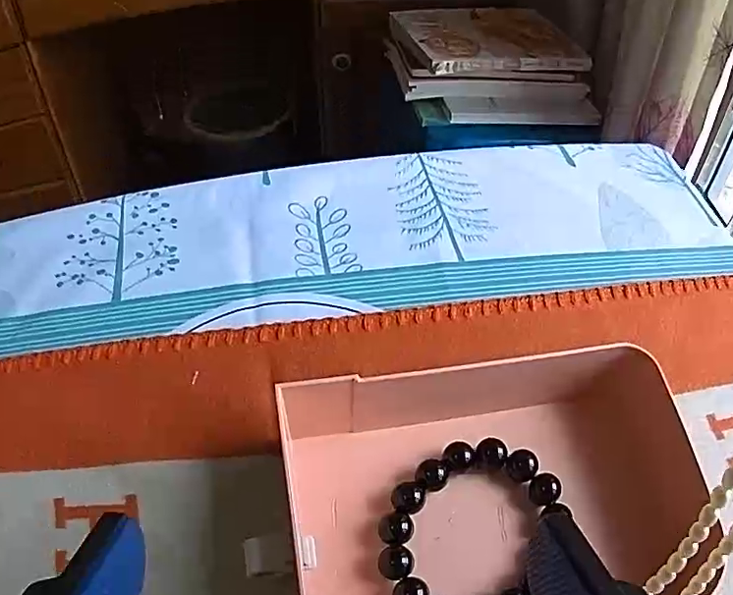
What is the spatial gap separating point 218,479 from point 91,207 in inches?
9.16

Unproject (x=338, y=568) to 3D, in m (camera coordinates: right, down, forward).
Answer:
(-0.011, 0.115, 0.239)

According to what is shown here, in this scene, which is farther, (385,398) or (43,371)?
(43,371)

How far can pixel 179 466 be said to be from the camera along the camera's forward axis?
0.271 meters

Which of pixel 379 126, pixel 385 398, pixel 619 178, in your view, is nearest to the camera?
pixel 385 398

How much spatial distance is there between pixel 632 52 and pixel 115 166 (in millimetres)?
1033

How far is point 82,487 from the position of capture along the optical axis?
262mm

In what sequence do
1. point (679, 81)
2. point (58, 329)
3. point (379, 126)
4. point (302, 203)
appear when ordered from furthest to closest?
point (379, 126)
point (679, 81)
point (302, 203)
point (58, 329)

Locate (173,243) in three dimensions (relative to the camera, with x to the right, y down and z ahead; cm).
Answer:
(-12.2, -3.6, 36.9)

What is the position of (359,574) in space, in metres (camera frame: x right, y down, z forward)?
(-0.002, 0.118, 0.239)

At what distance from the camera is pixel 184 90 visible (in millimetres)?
1257

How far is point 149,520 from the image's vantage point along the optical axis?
0.830 feet

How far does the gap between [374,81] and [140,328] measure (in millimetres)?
813

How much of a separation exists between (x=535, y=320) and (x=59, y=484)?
269 mm

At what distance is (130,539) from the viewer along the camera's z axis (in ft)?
0.333

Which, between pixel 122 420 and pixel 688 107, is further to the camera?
pixel 688 107

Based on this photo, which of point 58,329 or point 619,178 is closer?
point 58,329

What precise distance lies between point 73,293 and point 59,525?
151 millimetres

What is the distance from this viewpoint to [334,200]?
395 mm

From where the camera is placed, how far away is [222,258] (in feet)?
1.182

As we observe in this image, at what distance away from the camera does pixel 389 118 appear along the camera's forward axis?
0.944m

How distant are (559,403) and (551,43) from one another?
0.664 m

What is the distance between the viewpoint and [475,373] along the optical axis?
0.855 feet
